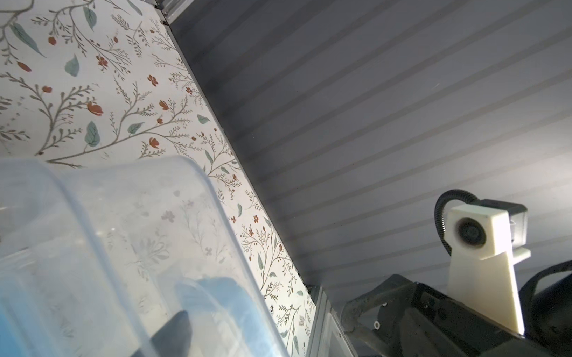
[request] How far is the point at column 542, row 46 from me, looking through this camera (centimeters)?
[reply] 36.1 cm
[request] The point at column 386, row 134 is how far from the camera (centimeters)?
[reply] 47.3 cm
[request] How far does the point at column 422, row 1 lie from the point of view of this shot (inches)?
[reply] 15.4 in
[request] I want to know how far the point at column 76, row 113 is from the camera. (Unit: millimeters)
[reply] 283 mm
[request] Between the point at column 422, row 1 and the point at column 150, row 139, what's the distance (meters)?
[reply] 0.478 m
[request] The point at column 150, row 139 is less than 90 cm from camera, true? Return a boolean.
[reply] true
